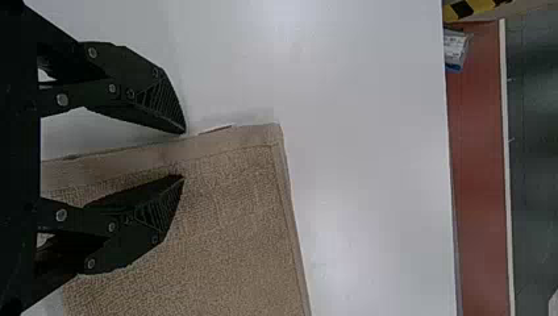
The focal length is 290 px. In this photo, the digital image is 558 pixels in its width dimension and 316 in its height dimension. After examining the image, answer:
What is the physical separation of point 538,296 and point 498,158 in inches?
78.52

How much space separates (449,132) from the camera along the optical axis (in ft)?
6.291

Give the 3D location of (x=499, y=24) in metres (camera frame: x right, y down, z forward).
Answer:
(1.720, -1.036, 2.203)

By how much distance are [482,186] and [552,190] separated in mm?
1714

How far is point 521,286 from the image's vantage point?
284.8 cm

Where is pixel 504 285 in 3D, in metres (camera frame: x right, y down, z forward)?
(2.094, 1.190, 2.619)

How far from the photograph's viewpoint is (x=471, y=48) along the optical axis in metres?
2.012

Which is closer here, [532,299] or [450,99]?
[450,99]

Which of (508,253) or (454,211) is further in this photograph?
(508,253)

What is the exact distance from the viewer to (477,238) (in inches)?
88.70

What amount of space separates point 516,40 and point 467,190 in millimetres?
1415

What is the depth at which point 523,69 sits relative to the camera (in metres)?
2.520

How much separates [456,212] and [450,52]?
1.117 meters

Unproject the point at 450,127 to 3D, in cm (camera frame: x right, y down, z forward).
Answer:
(116.7, -20.3, 192.5)

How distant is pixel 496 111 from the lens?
2299 millimetres

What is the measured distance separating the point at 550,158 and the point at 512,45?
60.86 inches

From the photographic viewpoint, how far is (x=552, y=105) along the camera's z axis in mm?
2985

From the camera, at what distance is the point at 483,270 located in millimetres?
2359

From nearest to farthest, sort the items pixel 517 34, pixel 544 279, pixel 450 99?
pixel 450 99 < pixel 517 34 < pixel 544 279

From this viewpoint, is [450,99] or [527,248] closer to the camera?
[450,99]

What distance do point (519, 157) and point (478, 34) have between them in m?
1.300

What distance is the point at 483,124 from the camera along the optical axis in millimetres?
2181

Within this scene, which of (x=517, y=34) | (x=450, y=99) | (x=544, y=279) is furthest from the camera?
(x=544, y=279)
